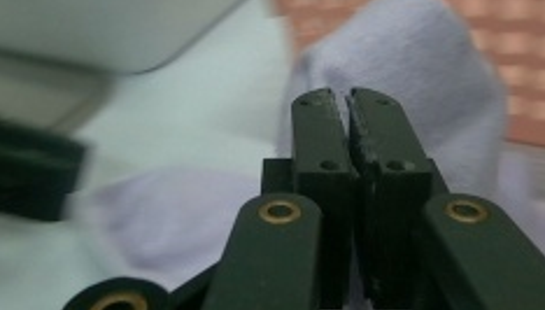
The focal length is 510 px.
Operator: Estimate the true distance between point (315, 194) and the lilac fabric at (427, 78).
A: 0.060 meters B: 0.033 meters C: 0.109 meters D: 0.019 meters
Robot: A
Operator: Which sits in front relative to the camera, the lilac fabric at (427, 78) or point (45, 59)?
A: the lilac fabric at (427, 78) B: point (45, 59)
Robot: A
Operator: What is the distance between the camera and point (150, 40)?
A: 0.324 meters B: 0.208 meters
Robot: A
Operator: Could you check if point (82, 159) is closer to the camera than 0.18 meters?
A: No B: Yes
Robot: A
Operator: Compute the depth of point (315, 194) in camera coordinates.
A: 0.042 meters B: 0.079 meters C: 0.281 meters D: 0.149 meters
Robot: B
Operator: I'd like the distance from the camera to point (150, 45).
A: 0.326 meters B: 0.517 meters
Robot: A
